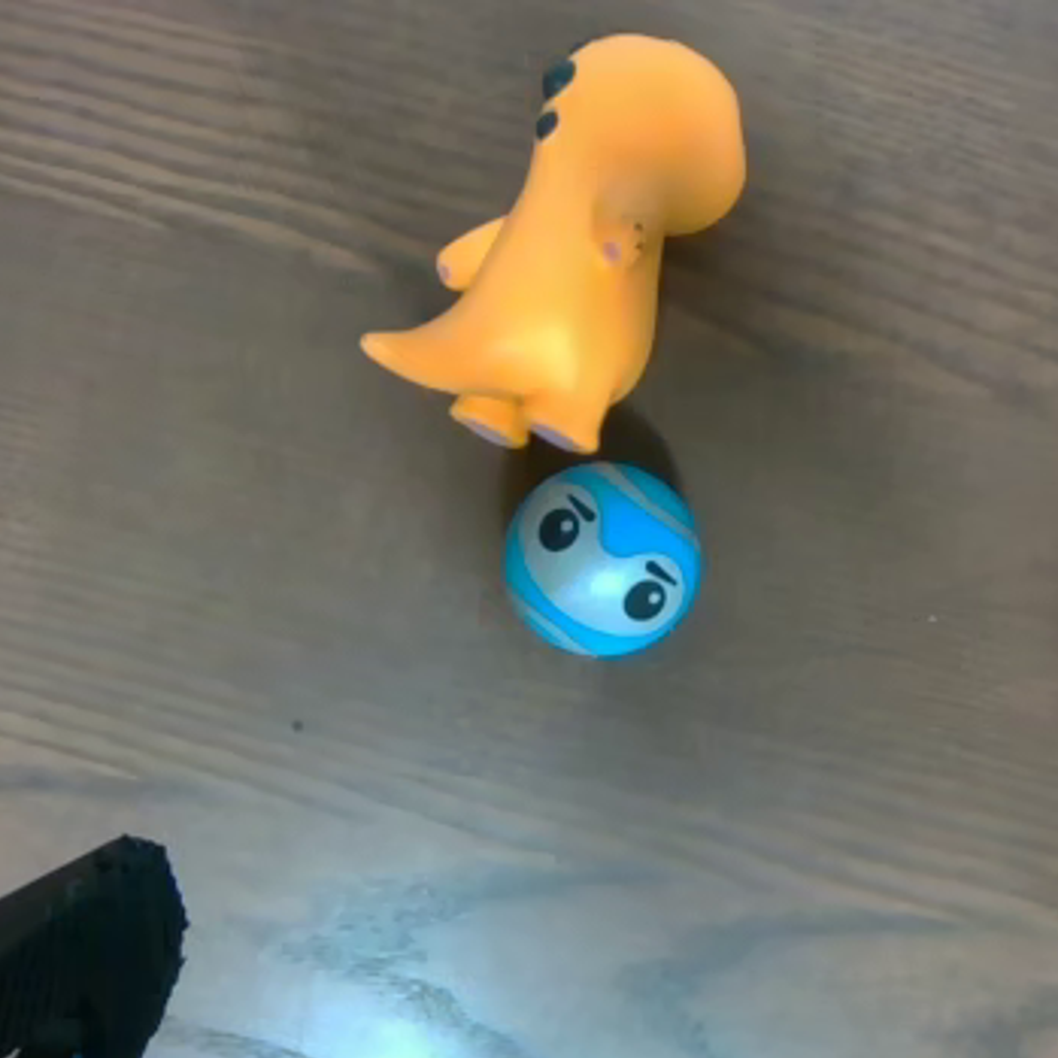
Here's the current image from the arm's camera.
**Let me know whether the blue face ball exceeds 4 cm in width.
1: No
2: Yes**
2

